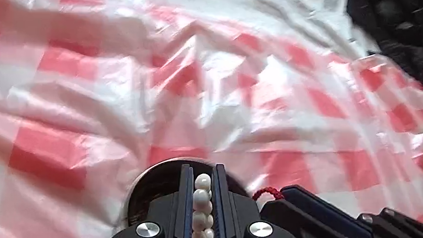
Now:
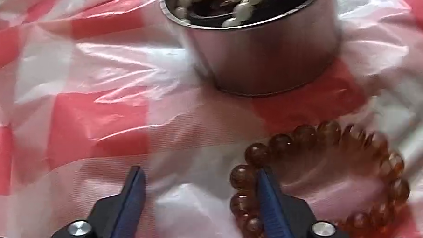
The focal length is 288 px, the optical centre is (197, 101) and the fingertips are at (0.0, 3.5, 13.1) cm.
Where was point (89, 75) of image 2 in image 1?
[19, 224]
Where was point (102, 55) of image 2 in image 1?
[36, 205]
